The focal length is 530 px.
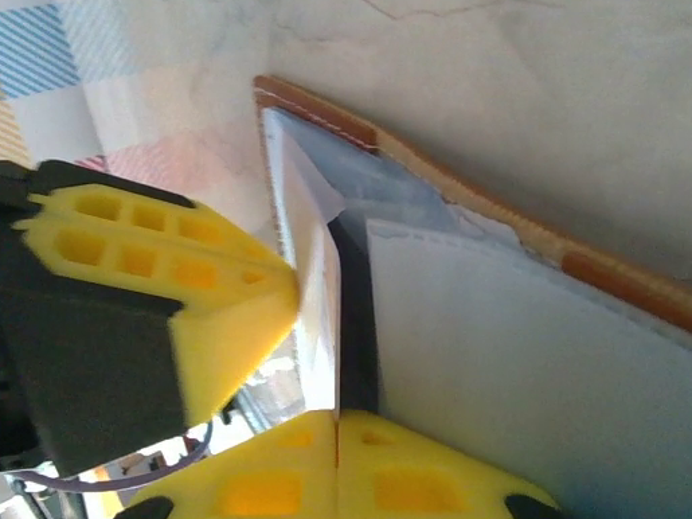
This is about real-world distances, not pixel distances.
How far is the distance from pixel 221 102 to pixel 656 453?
15.0cm

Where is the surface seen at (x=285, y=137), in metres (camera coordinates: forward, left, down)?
(0.119, 0.014, -0.028)

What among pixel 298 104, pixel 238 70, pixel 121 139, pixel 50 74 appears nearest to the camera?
pixel 298 104

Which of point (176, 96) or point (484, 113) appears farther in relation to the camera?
point (176, 96)

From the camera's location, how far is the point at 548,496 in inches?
2.71

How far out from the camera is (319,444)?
0.077 meters

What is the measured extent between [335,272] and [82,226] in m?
0.059

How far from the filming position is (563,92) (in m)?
0.061

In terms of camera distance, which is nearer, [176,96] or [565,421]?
[565,421]

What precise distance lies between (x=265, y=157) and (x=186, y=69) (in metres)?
0.071

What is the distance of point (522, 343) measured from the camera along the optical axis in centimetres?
6.9

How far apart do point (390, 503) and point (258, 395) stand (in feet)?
0.710

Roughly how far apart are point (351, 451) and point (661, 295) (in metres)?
0.044

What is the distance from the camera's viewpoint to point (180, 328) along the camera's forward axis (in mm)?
105

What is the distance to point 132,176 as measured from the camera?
1.385ft

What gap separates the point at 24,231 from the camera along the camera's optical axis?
106mm

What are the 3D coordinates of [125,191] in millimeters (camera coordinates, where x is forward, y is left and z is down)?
(132, 56, -17)

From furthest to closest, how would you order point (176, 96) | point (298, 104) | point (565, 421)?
point (176, 96), point (298, 104), point (565, 421)

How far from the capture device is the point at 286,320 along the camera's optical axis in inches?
5.25

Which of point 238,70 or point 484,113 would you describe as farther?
point 238,70

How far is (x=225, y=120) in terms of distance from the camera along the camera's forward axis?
0.556ft

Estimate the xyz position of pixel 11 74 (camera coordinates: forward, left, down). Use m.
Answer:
(0.549, 0.363, -0.200)

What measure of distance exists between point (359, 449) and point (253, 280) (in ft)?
0.200
